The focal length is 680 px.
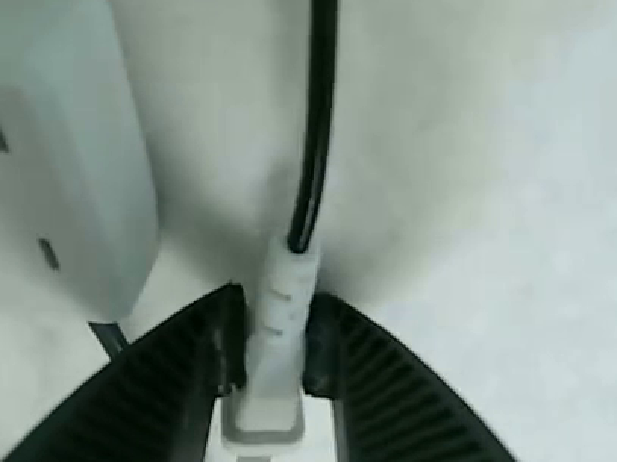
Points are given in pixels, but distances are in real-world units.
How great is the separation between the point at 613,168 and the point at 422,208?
0.084 ft

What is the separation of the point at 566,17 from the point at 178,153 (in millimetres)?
56

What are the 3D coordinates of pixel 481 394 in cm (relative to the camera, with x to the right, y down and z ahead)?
(3.1, 3.0, 12.4)

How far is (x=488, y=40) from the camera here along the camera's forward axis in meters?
0.081

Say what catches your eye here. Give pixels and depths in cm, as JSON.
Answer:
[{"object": "white two-prong plug", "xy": [269, 373], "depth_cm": 11.4}, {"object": "white outlet block", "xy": [5, 138], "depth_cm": 8.0}]

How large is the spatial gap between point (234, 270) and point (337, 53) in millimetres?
45

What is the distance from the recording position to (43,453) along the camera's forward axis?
0.088 m

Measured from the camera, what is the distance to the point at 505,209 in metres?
0.096

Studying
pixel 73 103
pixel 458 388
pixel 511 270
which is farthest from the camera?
pixel 458 388

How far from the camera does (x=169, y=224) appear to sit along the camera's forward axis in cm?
11.3

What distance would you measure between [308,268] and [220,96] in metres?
0.029

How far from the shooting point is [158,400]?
97 millimetres

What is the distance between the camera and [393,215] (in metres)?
0.101

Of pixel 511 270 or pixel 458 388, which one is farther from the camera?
pixel 458 388

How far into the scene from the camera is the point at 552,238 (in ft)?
0.321

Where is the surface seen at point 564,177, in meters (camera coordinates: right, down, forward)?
(0.034, -0.007, 0.091)

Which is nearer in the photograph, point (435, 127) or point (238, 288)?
point (435, 127)

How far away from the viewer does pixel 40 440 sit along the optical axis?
0.293ft
